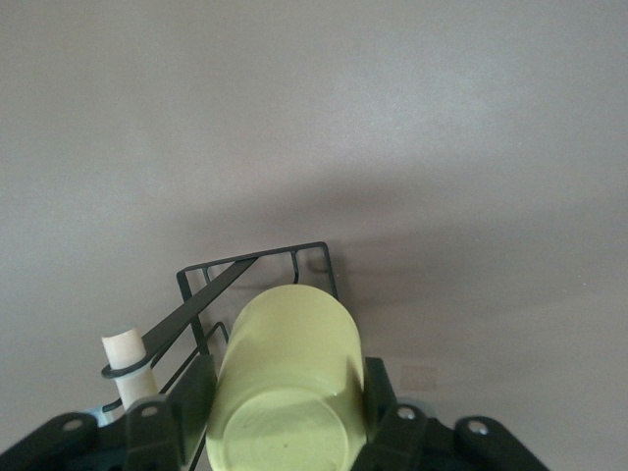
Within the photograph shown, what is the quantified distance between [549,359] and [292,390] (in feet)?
0.89

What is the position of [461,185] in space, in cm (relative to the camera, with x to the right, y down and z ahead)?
(10.9, -3.9, 28.6)

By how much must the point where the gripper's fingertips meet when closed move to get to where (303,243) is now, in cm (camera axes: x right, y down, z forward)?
(0.0, -5.4, 14.8)

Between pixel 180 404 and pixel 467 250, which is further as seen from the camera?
pixel 467 250

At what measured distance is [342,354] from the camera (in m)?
0.15

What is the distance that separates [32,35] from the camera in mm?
306

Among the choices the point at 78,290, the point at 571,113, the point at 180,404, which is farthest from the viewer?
the point at 78,290

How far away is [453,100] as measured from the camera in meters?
0.27

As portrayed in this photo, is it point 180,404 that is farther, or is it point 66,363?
point 66,363

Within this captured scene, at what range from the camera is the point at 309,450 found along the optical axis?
12.5cm

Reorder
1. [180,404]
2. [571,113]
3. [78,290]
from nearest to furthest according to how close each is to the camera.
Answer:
[180,404] < [571,113] < [78,290]

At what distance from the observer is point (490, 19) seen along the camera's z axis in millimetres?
260

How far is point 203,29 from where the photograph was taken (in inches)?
11.31

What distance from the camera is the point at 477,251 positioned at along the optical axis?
294 millimetres

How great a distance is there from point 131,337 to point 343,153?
0.654 ft

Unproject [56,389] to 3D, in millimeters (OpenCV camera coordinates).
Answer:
(-259, 151, 374)

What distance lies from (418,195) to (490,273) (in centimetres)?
8.3

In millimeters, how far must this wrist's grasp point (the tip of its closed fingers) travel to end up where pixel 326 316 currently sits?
29

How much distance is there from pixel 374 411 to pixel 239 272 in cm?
17.8

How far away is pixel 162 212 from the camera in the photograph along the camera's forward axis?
12.69 inches

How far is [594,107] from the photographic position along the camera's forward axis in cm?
26.2

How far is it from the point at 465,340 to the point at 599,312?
0.10 metres

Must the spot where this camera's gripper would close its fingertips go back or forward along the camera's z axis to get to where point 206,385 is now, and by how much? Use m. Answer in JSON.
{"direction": "back", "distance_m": 0.023}

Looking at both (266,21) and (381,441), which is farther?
(266,21)

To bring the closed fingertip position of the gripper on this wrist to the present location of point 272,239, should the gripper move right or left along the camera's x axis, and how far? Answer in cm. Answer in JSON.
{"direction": "left", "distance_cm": 2.6}

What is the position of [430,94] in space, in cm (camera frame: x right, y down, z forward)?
(8.3, -10.4, 27.5)

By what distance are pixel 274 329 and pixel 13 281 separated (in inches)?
13.36
